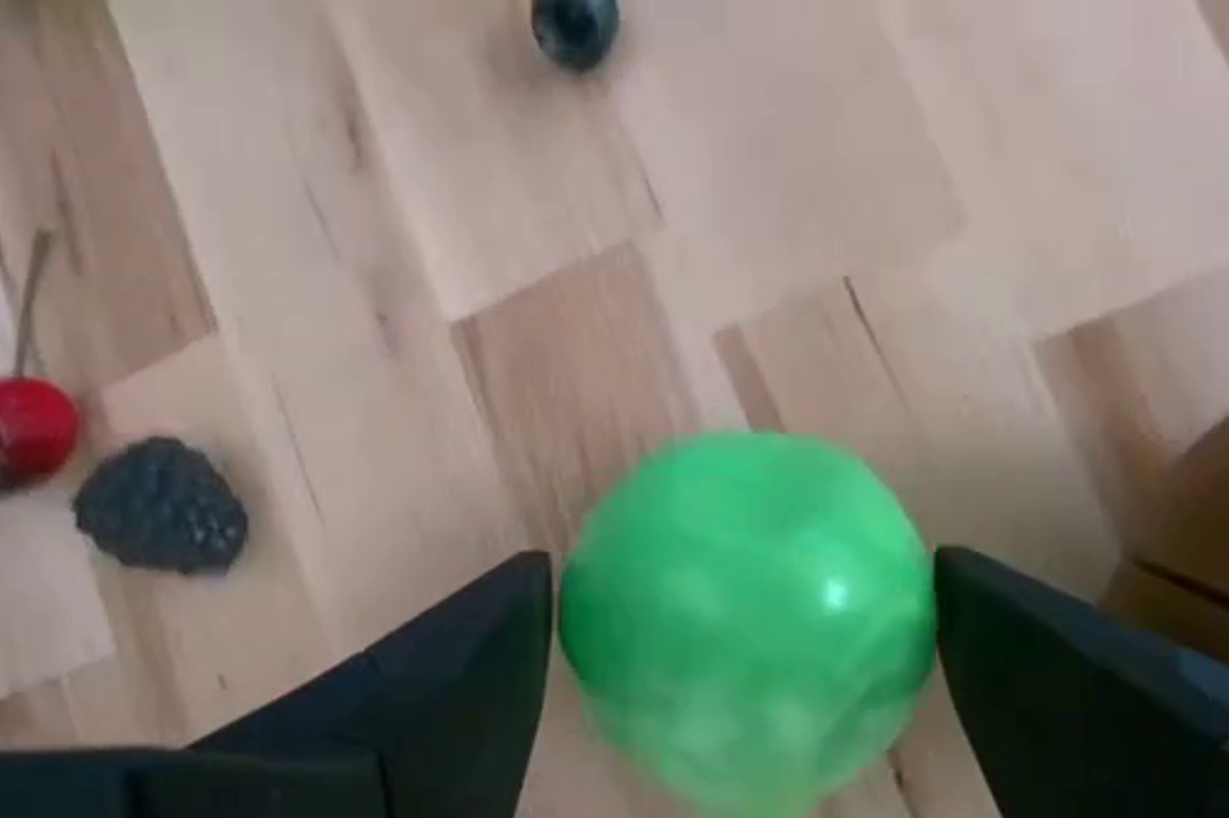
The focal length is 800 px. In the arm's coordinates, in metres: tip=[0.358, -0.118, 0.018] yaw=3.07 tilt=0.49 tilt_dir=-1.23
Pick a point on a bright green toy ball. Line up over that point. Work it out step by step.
Bright green toy ball: pixel (749, 614)
Where the gripper would land: (751, 583)
Offset right in the image ≈ 0.002 m
Offset up in the image ≈ -0.002 m
Image right, in the arm's axes = (cos(yaw), sin(yaw)) = (cos(3.07), sin(3.07)) = (-0.997, 0.072)
Image up, in the arm's axes = (-sin(yaw), cos(yaw)) = (-0.072, -0.997)
Move = offset right × image right + offset up × image up = 0.002 × (-0.997, 0.072) + (-0.002) × (-0.072, -0.997) = (-0.002, 0.002) m
Target = tip + move = (0.358, -0.118) + (-0.002, 0.002) = (0.356, -0.116) m
Length of the move = √((-0.002)² + 0.002²) = 0.003 m
Already lined up (within 0.02 m)? 0.003 < 0.02, so yes
